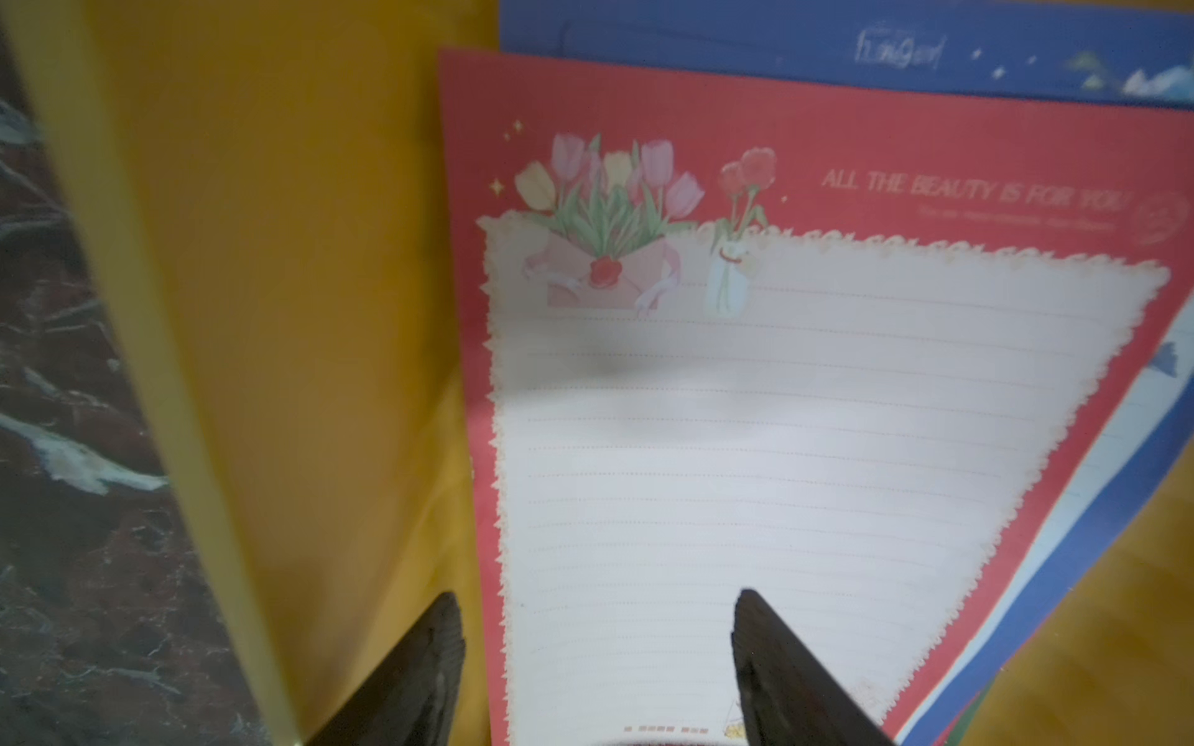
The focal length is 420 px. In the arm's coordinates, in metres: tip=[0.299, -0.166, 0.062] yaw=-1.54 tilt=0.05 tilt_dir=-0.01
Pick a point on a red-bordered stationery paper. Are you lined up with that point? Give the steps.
Red-bordered stationery paper: pixel (818, 309)
Spot straight below the gripper: (596, 493)
Gap right in the image ≈ 0.056 m
Gap up in the image ≈ 0.055 m
Image right, in the arm's axes = (cos(yaw), sin(yaw)) = (cos(-1.54), sin(-1.54)) = (0.031, -1.000)
Image up, in the arm's axes = (-sin(yaw), cos(yaw)) = (1.000, 0.031)
Move = gap right × image right + gap up × image up = 0.056 × (0.031, -1.000) + 0.055 × (1.000, 0.031) = (0.057, -0.054) m
New position = tip + move = (0.299, -0.166) + (0.057, -0.054) = (0.356, -0.220) m
Distance to move = √(0.057² + (-0.054)²) = 0.079 m
Lined up (within 0.02 m)? 0.079 ≥ 0.02, so no
